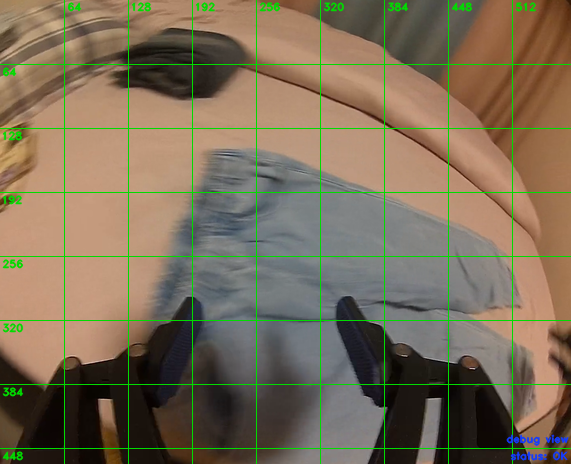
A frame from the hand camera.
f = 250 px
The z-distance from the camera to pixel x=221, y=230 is 19.5 cm.
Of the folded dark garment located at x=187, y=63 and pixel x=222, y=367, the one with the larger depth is the folded dark garment located at x=187, y=63.
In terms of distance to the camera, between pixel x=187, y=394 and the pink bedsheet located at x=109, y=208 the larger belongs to the pink bedsheet located at x=109, y=208.
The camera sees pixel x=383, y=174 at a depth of 38.5 cm.
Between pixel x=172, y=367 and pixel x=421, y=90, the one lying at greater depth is pixel x=421, y=90.
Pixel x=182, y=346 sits 8.6 cm from the camera.
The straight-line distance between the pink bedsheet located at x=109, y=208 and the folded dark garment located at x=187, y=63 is 24.7 cm.
